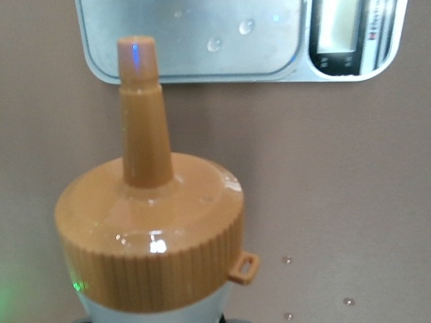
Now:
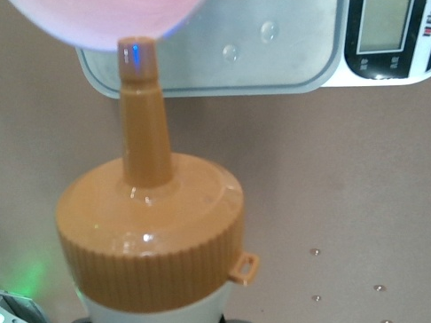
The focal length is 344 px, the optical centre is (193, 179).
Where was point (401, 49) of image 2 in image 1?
[353, 50]
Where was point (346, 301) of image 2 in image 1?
[317, 318]
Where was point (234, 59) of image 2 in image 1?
[217, 48]
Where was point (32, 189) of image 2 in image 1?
[13, 191]
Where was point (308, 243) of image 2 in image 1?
[280, 250]
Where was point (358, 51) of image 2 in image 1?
[319, 51]
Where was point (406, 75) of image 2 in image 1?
[358, 73]
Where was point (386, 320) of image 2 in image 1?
out of view
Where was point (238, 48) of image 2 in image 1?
[221, 39]
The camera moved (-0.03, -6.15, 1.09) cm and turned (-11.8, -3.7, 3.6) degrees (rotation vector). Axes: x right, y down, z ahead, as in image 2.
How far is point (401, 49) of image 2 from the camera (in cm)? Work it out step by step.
In image 1: (353, 50)
Lens distortion: small
Without the rotation = (353, 50) rotated by (11.8, 3.7, -3.6) degrees = (389, -58)
Parallax in y = -58 - 49 = -107 px
Pixels from centre = -58 - 179 = -237 px
Depth = (focal length * move down - pixels from centre * move ahead) / parallax = (344 * (-6.15) - (-237) * 1.09) / (-107) = (-2115.6 - (-258.33)) / (-107) = -1857.27 / (-107) = 17.4 cm
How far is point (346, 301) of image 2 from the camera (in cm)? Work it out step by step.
In image 1: (317, 318)
Lens distortion: small
Without the rotation = (317, 318) rotated by (11.8, 3.7, -3.6) degrees = (341, 235)
Parallax in y = 235 - 301 = -66 px
Pixels from centre = 235 - 179 = 56 px
Depth = (focal length * move down - pixels from centre * move ahead) / parallax = (344 * (-6.15) - 56 * 1.09) / (-66) = (-2115.6 - 61.04) / (-66) = -2176.64 / (-66) = 33.0 cm
